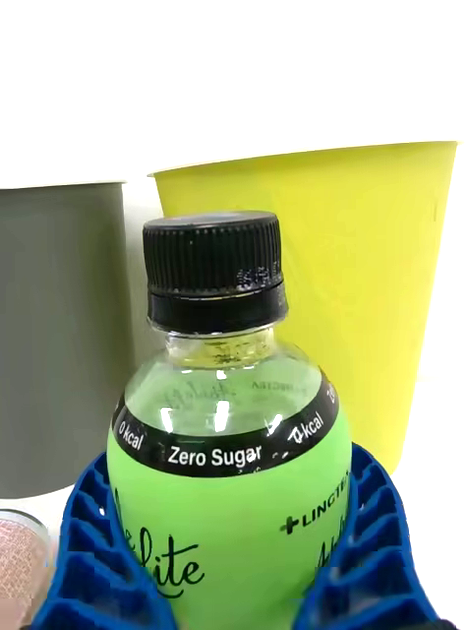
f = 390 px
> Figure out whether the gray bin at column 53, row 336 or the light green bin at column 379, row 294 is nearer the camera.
the light green bin
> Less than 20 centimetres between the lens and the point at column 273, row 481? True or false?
true
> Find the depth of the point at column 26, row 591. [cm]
20.0 centimetres
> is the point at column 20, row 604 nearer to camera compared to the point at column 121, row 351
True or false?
true
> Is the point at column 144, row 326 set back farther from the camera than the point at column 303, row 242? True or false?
true
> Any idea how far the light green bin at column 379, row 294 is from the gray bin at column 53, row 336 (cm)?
21.3 centimetres
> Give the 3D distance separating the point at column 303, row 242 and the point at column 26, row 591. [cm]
23.1 centimetres
